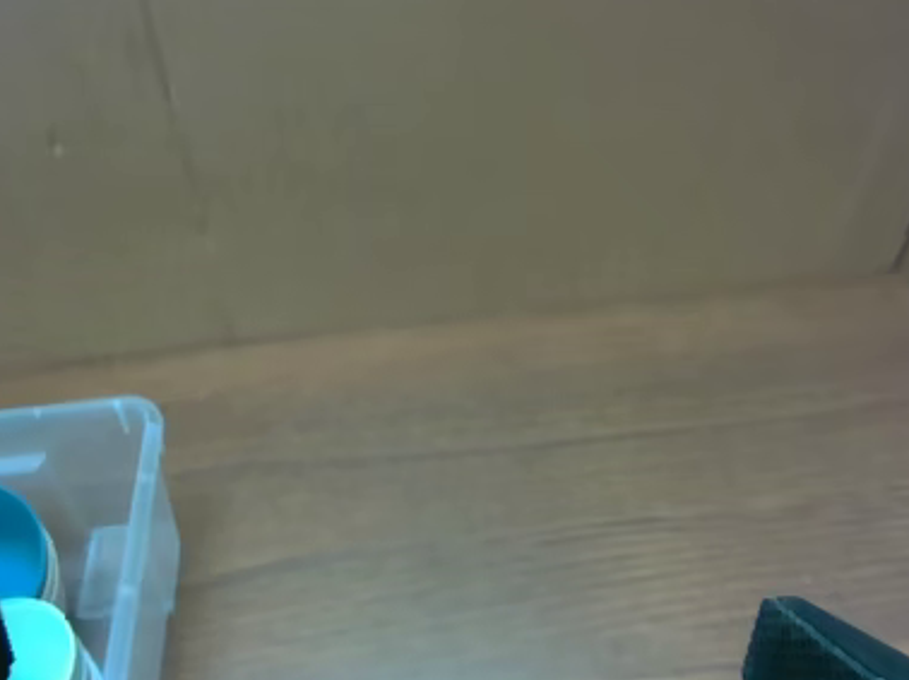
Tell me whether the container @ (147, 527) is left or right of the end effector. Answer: left
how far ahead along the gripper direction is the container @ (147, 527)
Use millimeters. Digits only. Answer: 312
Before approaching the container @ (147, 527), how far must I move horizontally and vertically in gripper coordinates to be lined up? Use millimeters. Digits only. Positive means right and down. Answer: (-133, 217)
